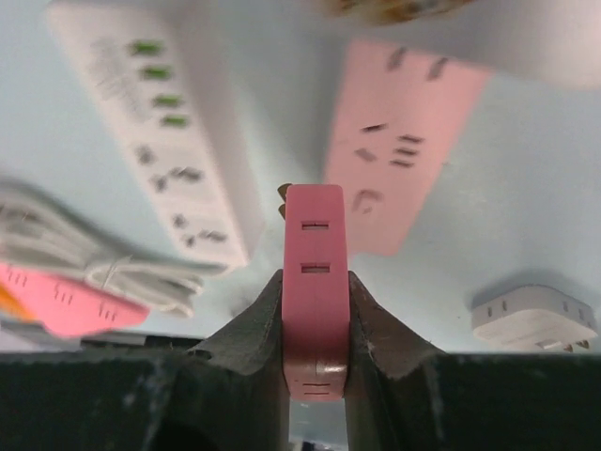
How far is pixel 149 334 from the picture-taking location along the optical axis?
0.55m

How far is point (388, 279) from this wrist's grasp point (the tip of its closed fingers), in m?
0.14

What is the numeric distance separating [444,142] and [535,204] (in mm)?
81

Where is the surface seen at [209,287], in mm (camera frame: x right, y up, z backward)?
(-81, -56, -369)

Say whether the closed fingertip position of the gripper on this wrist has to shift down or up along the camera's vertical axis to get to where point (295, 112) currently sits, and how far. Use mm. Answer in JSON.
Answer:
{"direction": "up", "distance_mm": 69}

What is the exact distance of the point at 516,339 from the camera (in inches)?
10.47

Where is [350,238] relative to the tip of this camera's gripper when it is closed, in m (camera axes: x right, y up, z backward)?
(0.019, 0.011, -0.054)

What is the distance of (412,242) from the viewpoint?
23.8cm

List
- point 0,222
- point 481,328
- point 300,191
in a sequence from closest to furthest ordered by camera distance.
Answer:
point 300,191 → point 481,328 → point 0,222

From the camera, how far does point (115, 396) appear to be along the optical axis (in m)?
0.03

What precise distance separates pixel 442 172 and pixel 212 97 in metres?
0.11

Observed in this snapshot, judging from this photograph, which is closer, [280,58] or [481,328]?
[280,58]

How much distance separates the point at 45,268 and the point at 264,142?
0.759ft

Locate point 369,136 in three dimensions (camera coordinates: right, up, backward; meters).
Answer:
(0.026, 0.033, -0.149)

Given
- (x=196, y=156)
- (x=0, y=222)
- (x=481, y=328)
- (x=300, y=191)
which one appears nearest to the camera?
(x=300, y=191)

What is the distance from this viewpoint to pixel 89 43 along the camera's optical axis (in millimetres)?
146

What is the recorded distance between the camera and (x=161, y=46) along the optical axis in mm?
140

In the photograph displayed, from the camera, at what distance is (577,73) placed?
137 mm

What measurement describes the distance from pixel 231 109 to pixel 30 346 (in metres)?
0.83

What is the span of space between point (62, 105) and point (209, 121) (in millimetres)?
108

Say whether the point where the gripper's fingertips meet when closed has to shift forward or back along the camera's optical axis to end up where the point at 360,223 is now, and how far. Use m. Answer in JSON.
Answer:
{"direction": "forward", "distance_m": 0.043}

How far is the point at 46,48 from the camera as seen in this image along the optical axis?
7.63 inches

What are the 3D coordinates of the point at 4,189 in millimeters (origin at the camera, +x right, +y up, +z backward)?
(-227, 28, -317)

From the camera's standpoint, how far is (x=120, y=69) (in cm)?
15.2

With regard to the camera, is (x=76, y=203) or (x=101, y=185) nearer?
(x=101, y=185)

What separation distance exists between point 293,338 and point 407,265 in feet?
0.63
